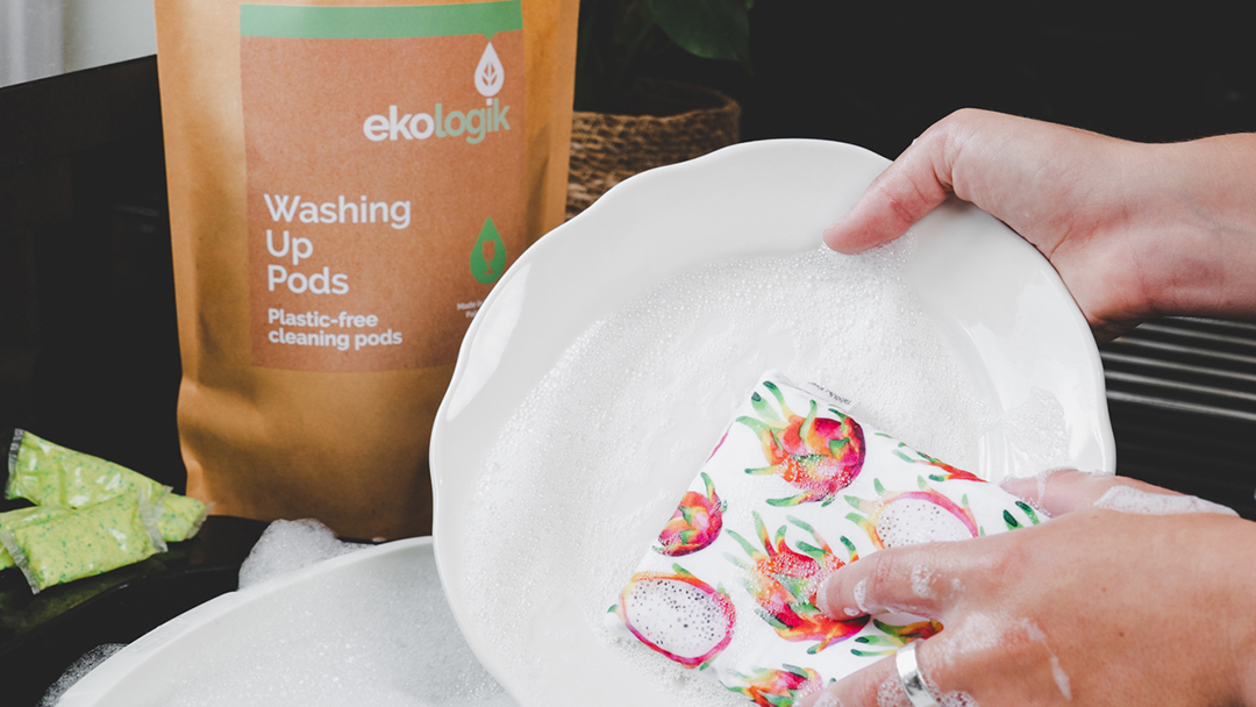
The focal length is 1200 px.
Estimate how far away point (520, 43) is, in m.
0.406
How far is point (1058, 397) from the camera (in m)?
0.384
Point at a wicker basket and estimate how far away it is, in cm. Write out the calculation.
Location: (647, 137)
Opposite edges: (570, 172), (732, 99)
Size in pixels = √((732 − 570)² + (172 − 99)²) = 178 px
Real size ≈ 8.5 cm
Depth = focal length × real size ÷ size in pixels = 1200 × 8.5 ÷ 178 = 57.3 cm
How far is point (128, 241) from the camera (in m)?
0.467
